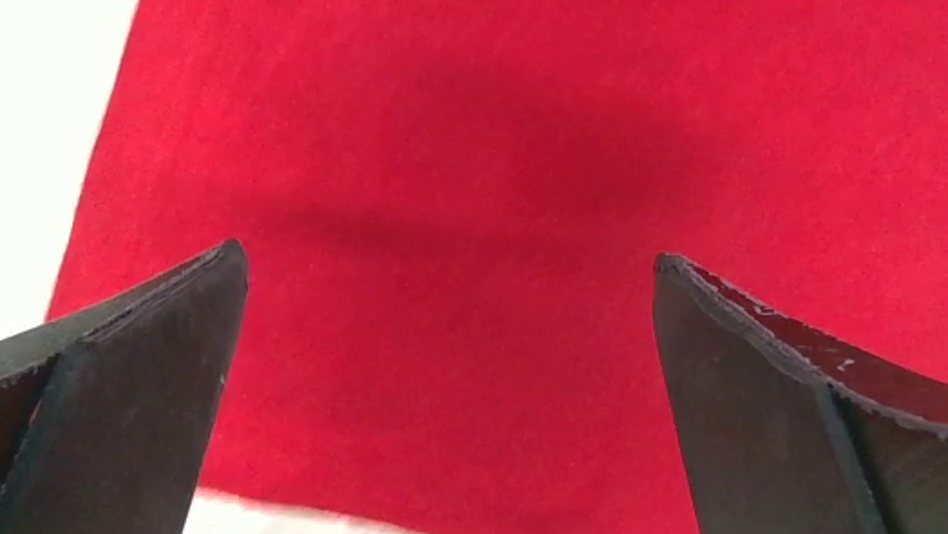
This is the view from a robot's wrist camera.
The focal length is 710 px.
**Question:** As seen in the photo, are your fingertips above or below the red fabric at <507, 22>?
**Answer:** below

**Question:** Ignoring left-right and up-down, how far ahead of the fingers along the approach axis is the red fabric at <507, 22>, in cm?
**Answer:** 10

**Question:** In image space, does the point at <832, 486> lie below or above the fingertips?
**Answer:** below

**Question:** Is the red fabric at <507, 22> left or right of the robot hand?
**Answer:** right

